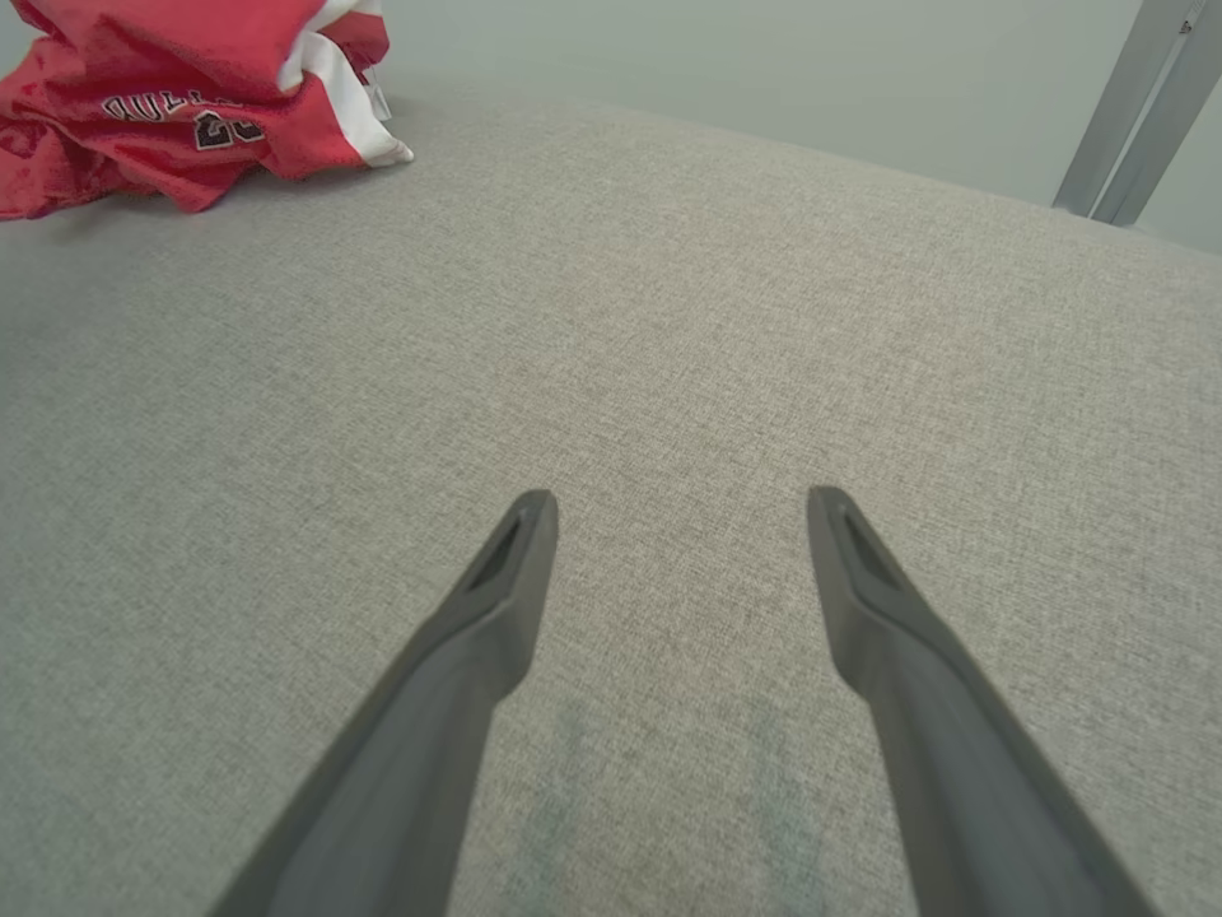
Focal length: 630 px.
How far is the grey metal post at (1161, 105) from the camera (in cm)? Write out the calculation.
Real size ≈ 7.6 cm
Endpoints: (1107, 80), (1194, 121)
Size in the image = √((1194 − 1107)² + (121 − 80)²) = 96 px
Depth = focal length × real size / size in the image = 630 × 7.6 / 96 = 49.9 cm
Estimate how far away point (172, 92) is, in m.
0.29
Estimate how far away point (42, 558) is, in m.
0.20
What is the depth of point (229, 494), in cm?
20.6
